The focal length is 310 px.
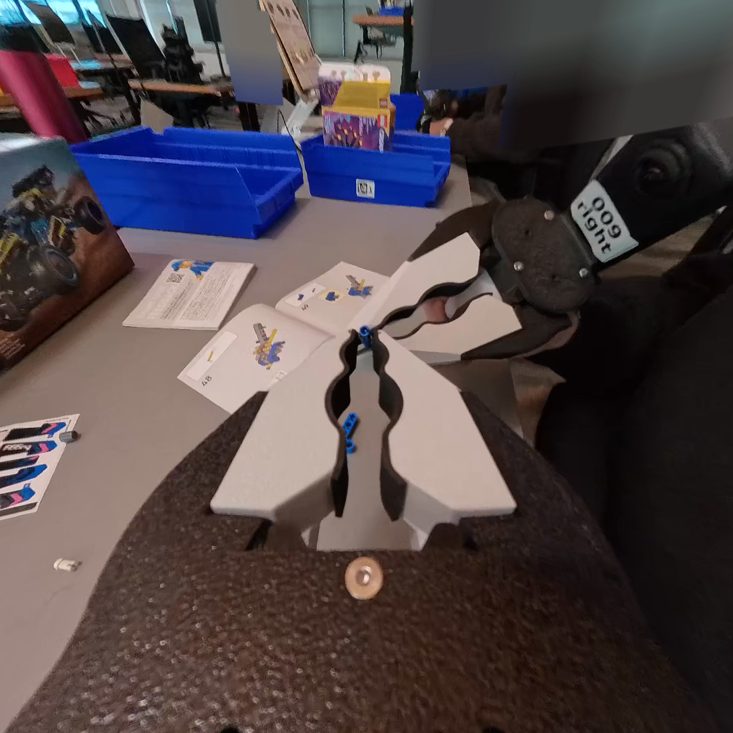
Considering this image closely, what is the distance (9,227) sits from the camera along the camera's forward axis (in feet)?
0.887

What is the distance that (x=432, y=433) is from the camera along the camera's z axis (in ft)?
0.270

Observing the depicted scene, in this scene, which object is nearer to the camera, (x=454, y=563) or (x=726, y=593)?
(x=454, y=563)

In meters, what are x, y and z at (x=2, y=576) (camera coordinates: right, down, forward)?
(-0.206, 0.118, 0.174)

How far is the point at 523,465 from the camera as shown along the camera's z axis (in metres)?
0.074

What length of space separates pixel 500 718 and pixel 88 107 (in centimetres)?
628.3

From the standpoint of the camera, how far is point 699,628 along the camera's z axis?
0.138 meters

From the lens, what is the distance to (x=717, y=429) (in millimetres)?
165

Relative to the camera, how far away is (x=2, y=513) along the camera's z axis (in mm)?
196

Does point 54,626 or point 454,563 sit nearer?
point 454,563

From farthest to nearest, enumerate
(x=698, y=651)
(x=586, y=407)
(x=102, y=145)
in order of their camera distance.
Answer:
(x=102, y=145) > (x=586, y=407) > (x=698, y=651)

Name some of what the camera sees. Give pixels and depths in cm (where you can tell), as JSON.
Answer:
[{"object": "open instruction booklet", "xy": [270, 349], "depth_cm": 28.1}, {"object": "grey table", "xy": [119, 380], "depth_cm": 27.5}, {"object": "small blue Lego beam", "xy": [364, 336]}, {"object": "leaflet", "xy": [190, 295], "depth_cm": 36.1}, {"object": "sticker sheet", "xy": [23, 464], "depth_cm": 22.0}]

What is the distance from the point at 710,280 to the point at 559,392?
140 mm

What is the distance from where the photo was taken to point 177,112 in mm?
2677

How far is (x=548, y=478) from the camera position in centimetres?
7.1

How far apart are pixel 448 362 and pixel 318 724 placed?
5.74 inches

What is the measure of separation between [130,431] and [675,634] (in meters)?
0.349

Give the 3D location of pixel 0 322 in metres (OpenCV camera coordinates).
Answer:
(-0.322, -0.039, 0.270)
